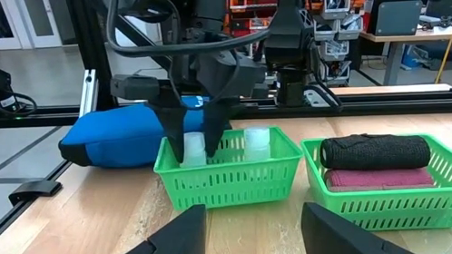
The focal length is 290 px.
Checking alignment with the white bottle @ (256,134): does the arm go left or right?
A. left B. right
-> B
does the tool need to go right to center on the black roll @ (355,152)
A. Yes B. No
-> A
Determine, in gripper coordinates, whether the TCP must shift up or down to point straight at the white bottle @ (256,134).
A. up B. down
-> B
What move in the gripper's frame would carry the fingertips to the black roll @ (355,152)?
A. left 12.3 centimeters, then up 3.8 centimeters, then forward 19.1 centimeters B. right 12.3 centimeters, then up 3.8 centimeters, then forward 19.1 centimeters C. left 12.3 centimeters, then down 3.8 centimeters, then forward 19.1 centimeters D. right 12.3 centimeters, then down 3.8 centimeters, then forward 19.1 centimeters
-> D
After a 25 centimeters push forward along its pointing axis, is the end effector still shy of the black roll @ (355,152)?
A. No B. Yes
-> A
